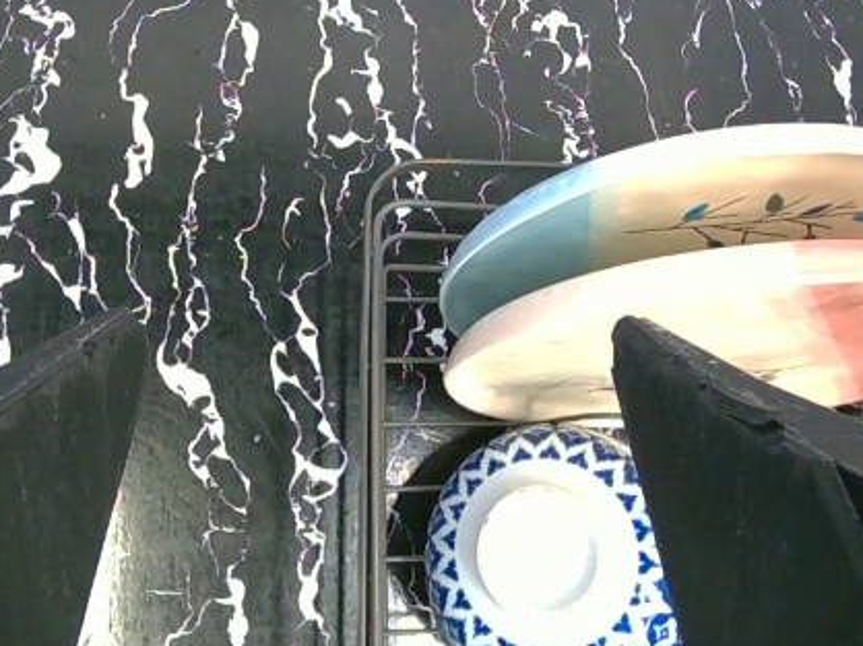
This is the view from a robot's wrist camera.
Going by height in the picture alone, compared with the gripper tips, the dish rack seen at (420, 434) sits lower.
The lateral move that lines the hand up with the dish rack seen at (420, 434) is 15 mm right.
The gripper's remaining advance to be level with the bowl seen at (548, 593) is 5 mm.
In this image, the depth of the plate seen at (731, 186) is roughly 263 mm.
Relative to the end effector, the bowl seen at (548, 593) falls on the right.
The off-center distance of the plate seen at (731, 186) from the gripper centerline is 112 mm right.
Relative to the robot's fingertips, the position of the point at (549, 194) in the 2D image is higher.
